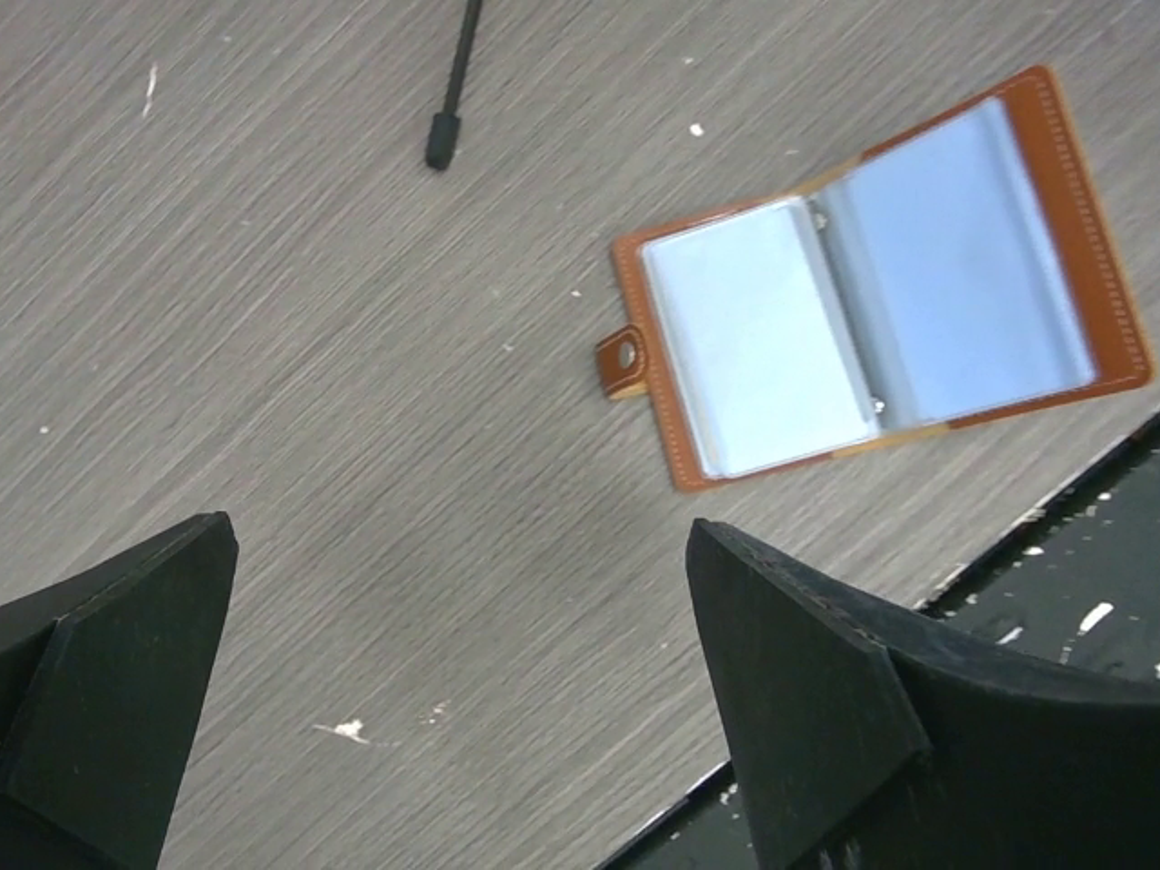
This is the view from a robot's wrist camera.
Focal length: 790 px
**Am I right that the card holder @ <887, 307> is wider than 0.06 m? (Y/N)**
Y

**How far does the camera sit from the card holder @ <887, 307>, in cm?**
27.6 cm

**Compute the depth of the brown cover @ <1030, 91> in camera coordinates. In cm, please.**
23.8 cm

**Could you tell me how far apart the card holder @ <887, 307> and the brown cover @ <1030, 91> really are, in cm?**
7.5 cm

